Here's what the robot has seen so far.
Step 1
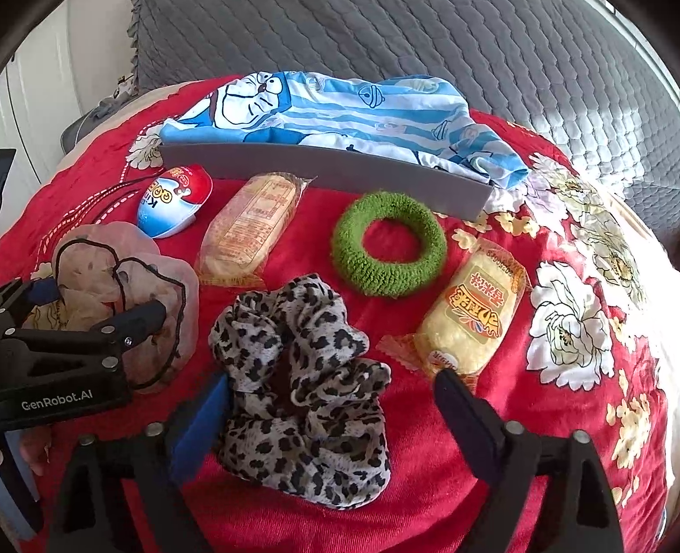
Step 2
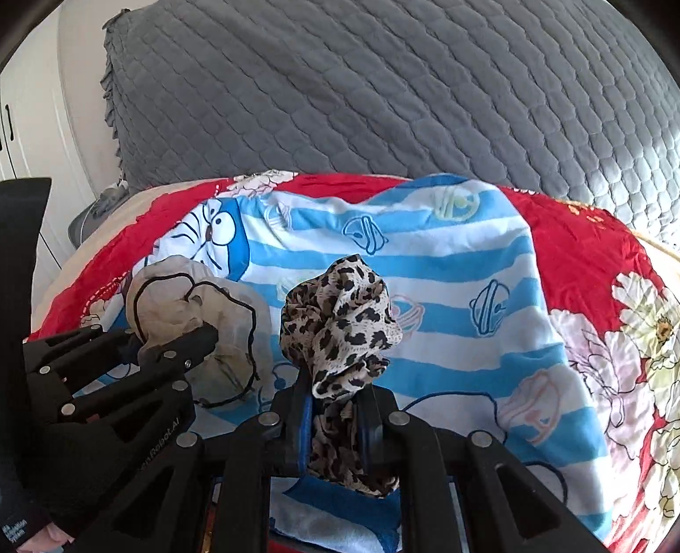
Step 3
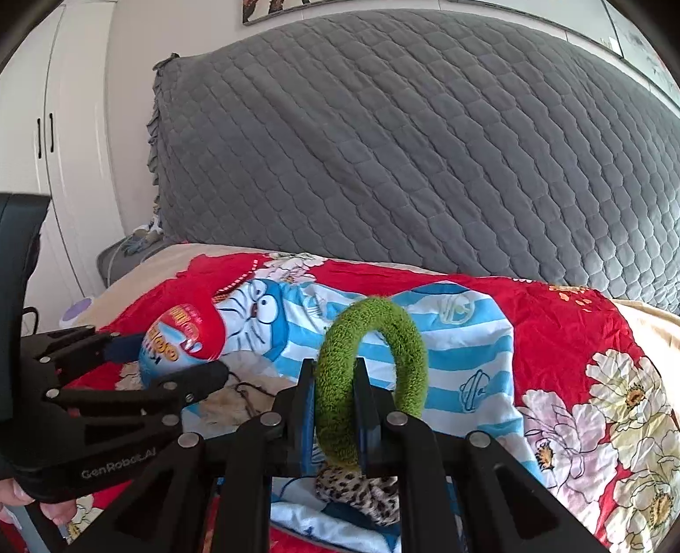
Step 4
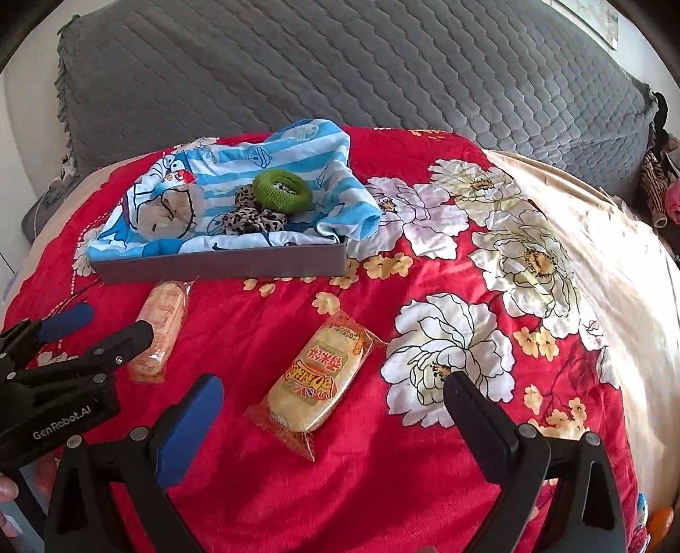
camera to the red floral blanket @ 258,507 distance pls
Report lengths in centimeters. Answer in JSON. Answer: {"estimate_cm": 10.9}
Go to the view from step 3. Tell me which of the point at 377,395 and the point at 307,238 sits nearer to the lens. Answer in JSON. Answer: {"estimate": "point at 377,395"}
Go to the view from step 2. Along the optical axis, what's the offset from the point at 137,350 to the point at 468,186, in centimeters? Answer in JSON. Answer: {"estimate_cm": 6.3}
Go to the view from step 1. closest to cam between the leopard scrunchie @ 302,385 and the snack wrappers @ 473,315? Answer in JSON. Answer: {"estimate": "leopard scrunchie"}
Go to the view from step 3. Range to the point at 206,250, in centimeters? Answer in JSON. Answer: {"estimate_cm": 57.2}
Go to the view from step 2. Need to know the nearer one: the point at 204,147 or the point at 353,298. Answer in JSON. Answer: {"estimate": "point at 353,298"}
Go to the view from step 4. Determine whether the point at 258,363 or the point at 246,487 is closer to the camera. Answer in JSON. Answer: {"estimate": "point at 246,487"}
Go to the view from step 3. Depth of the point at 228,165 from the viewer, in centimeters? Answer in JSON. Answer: {"estimate_cm": 54.2}
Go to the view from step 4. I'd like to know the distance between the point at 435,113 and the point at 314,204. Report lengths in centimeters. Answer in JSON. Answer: {"estimate_cm": 46.0}
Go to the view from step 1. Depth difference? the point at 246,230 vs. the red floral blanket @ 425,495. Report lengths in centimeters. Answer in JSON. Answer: {"estimate_cm": 6.5}
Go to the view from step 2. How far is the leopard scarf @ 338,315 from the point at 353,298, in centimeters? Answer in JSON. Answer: {"estimate_cm": 0.9}
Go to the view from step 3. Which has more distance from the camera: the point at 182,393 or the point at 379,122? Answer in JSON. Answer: {"estimate": "point at 379,122"}
